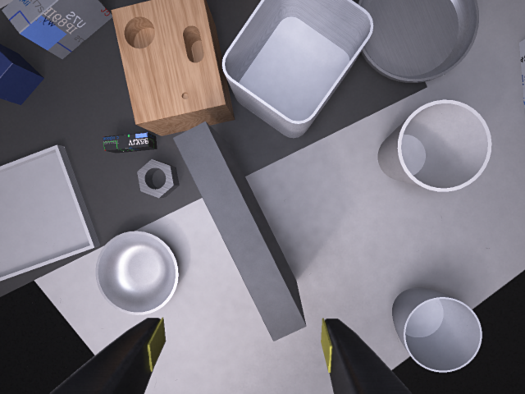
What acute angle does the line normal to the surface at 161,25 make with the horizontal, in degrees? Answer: approximately 90 degrees
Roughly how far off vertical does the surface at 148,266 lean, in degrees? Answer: approximately 90 degrees
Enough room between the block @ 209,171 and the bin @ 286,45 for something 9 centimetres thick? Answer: no
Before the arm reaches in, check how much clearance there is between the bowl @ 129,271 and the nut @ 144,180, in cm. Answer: approximately 4 centimetres
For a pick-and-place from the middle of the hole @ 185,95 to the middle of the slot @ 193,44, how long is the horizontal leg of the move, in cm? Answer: approximately 5 centimetres
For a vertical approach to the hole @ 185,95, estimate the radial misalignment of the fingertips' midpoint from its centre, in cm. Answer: approximately 17 centimetres
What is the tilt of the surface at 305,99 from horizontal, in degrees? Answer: approximately 0 degrees
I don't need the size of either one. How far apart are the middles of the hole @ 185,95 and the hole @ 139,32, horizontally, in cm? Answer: approximately 7 centimetres
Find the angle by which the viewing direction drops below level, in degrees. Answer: approximately 87 degrees
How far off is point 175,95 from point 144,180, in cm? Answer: approximately 11 centimetres
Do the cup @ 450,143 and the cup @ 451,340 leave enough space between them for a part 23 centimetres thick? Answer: no
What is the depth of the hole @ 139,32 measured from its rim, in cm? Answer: approximately 2 centimetres
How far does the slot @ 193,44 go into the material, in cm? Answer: approximately 3 centimetres
